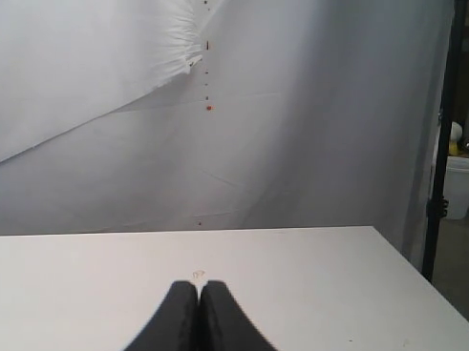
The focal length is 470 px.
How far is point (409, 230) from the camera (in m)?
1.121
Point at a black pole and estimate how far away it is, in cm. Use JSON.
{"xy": [436, 210], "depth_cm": 102.2}
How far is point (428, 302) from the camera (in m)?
0.558
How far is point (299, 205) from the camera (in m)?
1.085
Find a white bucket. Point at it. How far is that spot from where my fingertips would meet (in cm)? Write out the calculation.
Where the fingertips would meet: at (198, 340), depth ≈ 12.0 cm
White bucket: at (463, 172), depth ≈ 263.7 cm
Ahead = object depth − fingertip depth = 263.7 − 12.0 = 251.7 cm
Right of the fingertips ≈ 150.6 cm
Down from the fingertips ≈ -23.5 cm
Total distance = √(ahead² + right² + down²) = √(251.7² + 150.6² + (-23.5)²) = 294.3 cm
